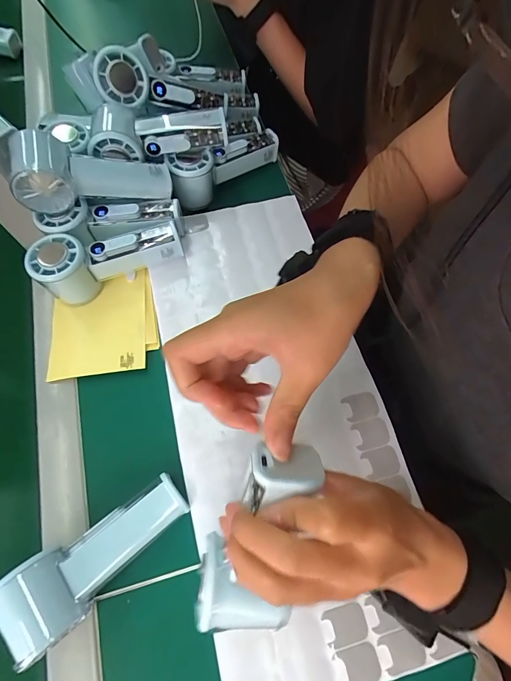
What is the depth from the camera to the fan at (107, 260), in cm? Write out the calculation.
Edges: (27, 274), (183, 255)
Actual size across the line of sight ≈ 17.2 cm
Apparent size = √((183 - 27)² + (274 - 255)²) = 157 px
Focal length ≈ 350 px
Distance from the camera = focal length · actual size / apparent size = 350 · 17.2 / 157 = 38.3 cm
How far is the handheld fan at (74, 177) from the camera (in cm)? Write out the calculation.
Edges: (8, 179), (171, 179)
Actual size across the line of sight ≈ 17.5 cm
Apparent size = 171 - 8 = 163 px
Distance from the camera = focal length · actual size / apparent size = 350 · 17.5 / 163 = 37.6 cm
